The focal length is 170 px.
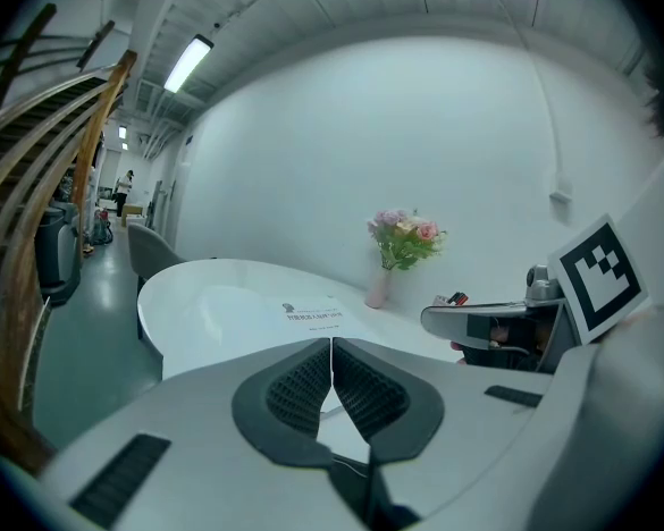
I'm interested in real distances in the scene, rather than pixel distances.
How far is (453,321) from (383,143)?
2.484ft

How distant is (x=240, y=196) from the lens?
3.543ft

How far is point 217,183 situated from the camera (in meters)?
1.270

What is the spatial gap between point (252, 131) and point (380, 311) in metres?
1.512

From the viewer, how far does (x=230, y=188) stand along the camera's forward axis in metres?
1.144

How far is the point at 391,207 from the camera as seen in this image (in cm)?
61.7

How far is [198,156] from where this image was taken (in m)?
1.603

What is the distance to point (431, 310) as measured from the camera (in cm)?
14.9

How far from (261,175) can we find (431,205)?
0.984 meters

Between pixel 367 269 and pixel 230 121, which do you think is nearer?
pixel 367 269

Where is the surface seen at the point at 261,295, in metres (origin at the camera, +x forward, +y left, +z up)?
(0.398, 0.170, -0.074)

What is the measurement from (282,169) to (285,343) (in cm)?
94.9

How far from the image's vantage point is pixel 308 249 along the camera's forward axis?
80.2 centimetres

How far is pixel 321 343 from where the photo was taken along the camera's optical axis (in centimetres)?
10.0

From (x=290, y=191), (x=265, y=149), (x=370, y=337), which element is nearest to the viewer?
(x=370, y=337)

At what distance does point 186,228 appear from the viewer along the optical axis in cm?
164.1

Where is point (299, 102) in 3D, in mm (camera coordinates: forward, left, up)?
(830, 211, 1046)

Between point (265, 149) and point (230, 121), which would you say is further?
point (230, 121)

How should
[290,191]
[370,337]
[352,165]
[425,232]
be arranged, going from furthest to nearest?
[290,191], [352,165], [425,232], [370,337]

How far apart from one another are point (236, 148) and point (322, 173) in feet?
3.290

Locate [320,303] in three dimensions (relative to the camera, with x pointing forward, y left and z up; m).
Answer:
(0.411, 0.027, -0.092)

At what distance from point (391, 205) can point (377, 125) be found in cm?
39.9
